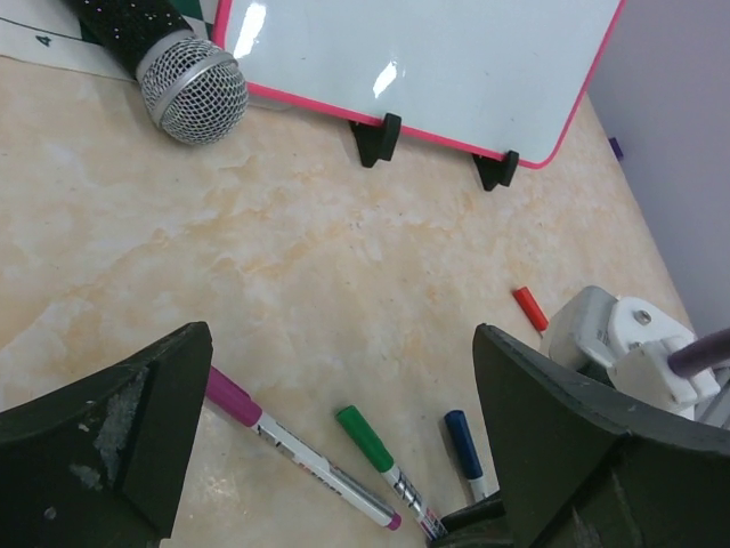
Between the point at (61, 208) and the point at (541, 29), the one lying at greater depth is the point at (541, 29).
The point at (274, 137) has a depth from the camera of 31 centimeters.
From the viewpoint of this photo, the point at (343, 143) is 35 centimeters away.
